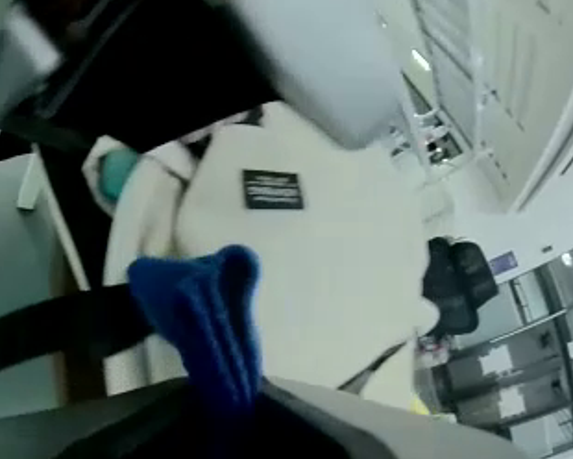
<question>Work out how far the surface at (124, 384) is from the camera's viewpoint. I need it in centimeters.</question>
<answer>~11.4 centimeters</answer>
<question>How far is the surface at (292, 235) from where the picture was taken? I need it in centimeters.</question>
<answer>~19.4 centimeters</answer>
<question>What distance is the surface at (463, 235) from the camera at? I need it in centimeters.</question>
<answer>~486.9 centimeters</answer>
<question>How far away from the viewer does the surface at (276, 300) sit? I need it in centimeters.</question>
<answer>~17.5 centimeters</answer>
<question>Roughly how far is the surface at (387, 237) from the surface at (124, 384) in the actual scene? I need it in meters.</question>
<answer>~0.236 meters</answer>
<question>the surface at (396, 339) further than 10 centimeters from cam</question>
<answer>yes</answer>
